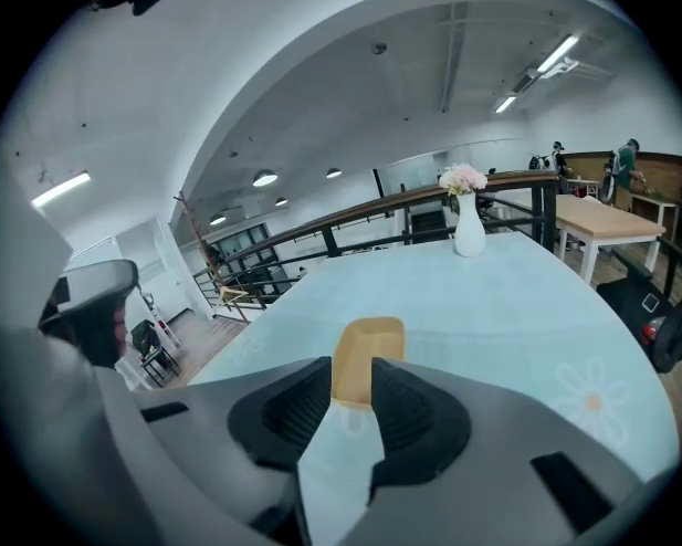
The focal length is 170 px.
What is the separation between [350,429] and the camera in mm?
182

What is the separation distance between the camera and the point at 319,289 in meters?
0.634

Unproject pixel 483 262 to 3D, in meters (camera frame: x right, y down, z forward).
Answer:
(0.433, -0.033, 0.413)

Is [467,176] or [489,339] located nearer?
[489,339]

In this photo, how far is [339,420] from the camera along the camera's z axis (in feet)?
0.648

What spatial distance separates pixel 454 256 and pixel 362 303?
0.365 m

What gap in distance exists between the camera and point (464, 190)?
384 mm

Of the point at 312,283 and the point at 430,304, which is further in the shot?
the point at 312,283

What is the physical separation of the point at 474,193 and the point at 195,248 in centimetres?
742.9

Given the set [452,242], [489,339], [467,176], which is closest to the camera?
[489,339]

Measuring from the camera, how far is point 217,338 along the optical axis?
2132 mm

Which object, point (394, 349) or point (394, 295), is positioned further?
point (394, 295)

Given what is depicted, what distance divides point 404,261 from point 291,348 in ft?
1.592

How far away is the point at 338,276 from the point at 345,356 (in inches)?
16.44

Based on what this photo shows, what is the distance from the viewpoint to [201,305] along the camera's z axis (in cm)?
281.5

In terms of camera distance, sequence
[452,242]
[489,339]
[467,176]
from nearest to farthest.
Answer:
[489,339]
[467,176]
[452,242]

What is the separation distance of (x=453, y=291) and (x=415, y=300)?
0.331 ft

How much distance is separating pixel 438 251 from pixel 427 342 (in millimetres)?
433

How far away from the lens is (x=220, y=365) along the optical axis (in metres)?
0.386

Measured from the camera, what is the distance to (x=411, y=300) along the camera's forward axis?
0.397 m

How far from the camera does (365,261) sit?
2.453 feet

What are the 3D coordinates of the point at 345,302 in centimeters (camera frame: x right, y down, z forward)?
(1.3, 8.8, 49.4)

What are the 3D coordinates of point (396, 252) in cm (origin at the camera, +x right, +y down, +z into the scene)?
(24.6, -9.2, 72.0)
